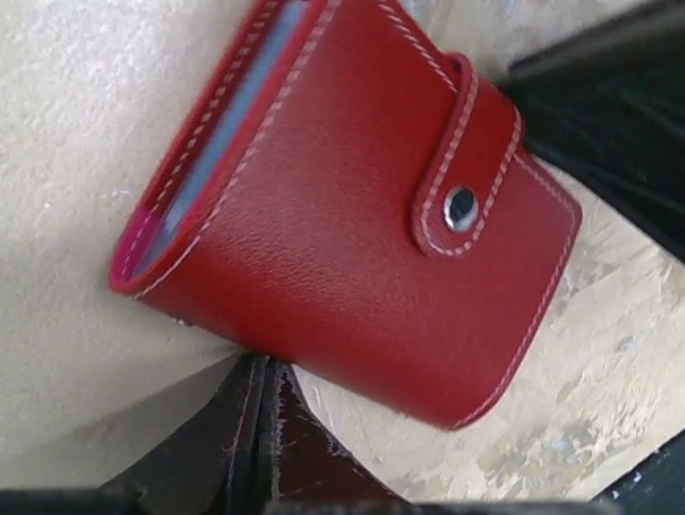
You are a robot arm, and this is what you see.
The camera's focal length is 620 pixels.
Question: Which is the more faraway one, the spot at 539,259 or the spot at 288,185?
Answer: I'd go with the spot at 539,259.

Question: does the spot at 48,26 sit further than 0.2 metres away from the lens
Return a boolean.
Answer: False

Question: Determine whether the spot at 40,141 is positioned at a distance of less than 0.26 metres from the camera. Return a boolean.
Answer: True

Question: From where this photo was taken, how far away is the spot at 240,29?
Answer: About 0.122 metres.

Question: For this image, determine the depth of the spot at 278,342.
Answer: 0.129 metres or so.

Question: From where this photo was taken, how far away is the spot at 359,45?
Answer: I'd say 0.114 metres.

